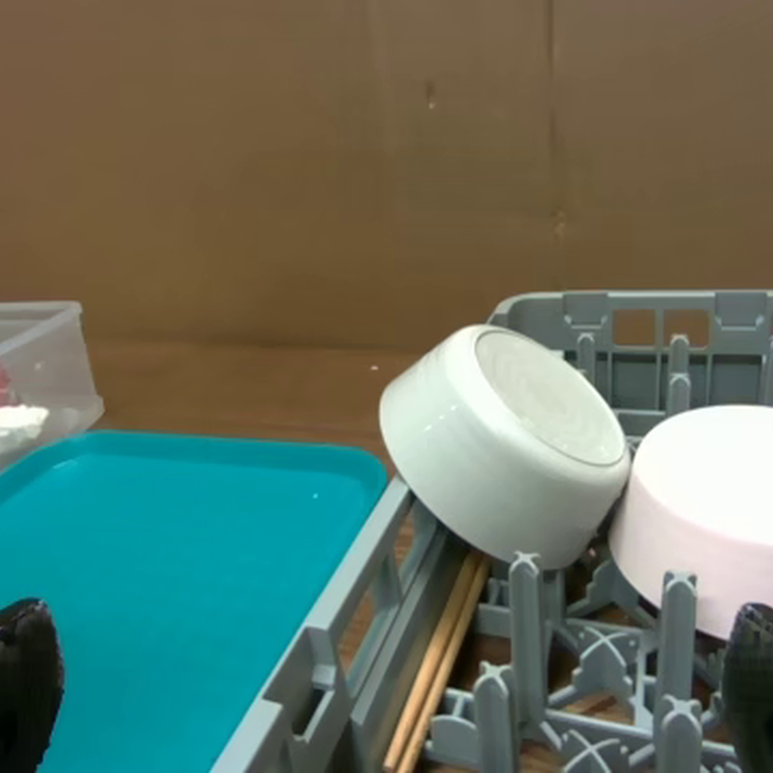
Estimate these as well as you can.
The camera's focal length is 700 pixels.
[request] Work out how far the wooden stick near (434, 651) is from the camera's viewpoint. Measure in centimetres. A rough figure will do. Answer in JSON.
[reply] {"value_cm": 29}
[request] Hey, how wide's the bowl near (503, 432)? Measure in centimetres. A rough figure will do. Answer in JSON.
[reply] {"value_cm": 10}
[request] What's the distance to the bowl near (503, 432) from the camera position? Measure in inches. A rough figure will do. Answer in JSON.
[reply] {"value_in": 10}
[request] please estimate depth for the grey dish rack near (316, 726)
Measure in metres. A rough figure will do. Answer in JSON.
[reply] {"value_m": 0.21}
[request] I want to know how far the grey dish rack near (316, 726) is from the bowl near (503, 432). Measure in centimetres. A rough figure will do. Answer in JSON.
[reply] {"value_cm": 12}
